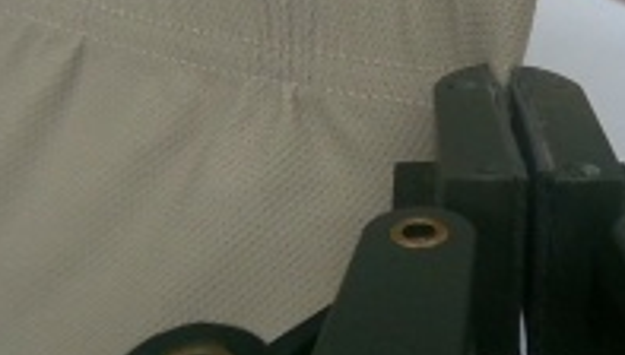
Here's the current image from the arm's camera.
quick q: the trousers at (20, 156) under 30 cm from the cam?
Yep
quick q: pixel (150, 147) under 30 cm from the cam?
Yep
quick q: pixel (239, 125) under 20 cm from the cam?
Yep
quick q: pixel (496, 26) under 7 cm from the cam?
Nope
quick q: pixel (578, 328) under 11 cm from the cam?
Yep
